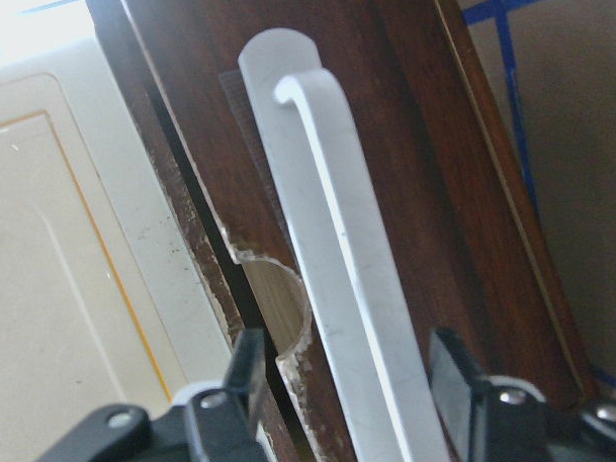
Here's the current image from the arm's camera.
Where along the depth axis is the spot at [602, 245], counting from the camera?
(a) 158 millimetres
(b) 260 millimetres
(b) 260 millimetres

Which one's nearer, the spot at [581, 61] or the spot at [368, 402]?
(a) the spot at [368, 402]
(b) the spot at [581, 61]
(a) the spot at [368, 402]

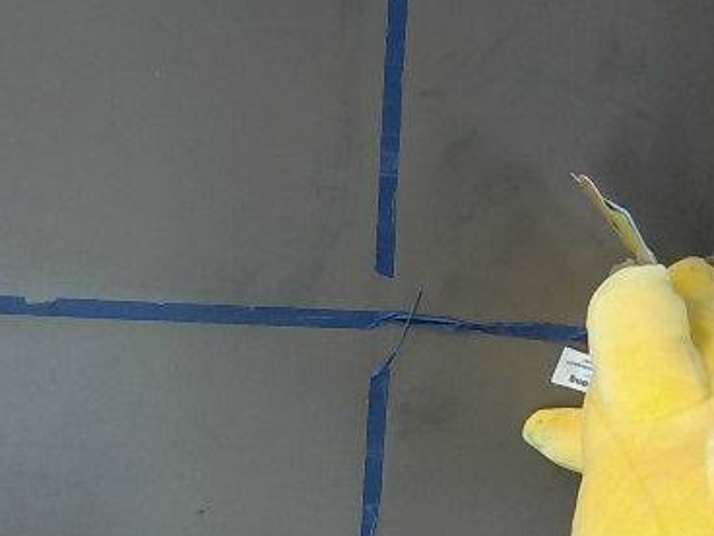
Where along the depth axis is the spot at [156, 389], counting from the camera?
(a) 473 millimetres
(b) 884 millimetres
(a) 473 millimetres

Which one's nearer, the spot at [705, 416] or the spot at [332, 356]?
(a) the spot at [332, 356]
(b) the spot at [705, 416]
(b) the spot at [705, 416]

